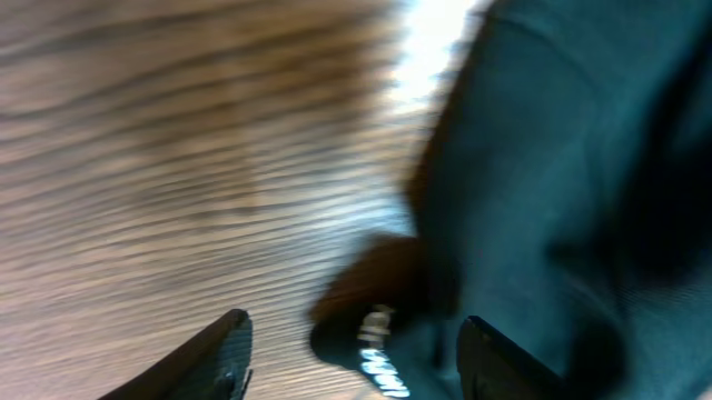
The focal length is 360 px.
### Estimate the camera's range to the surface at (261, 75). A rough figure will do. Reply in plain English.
The surface at (261, 75) sits about 9 cm away.

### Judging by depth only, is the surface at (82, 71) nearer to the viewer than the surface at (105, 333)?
yes

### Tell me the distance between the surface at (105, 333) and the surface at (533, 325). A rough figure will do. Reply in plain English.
16 cm

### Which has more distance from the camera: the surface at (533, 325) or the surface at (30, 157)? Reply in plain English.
The surface at (533, 325) is the more distant one.

